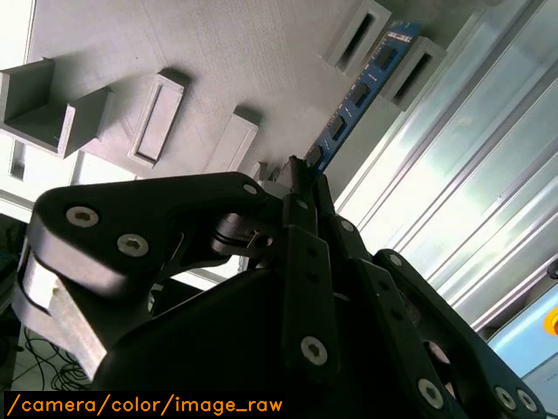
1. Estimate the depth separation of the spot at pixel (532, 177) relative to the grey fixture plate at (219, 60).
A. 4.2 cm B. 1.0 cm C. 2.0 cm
A. 4.2 cm
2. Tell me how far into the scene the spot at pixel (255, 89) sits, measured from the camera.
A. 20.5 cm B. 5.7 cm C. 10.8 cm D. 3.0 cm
A. 20.5 cm
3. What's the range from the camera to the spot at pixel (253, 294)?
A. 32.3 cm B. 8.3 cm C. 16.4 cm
B. 8.3 cm
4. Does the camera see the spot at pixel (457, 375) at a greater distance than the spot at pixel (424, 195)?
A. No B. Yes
A. No
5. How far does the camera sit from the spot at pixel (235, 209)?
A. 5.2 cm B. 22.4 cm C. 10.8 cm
C. 10.8 cm
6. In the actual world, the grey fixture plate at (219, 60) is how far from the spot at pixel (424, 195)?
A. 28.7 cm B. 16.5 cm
B. 16.5 cm
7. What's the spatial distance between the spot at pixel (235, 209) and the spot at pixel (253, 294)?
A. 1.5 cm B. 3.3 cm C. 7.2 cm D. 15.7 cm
B. 3.3 cm
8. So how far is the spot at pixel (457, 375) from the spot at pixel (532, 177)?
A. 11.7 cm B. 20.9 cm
B. 20.9 cm
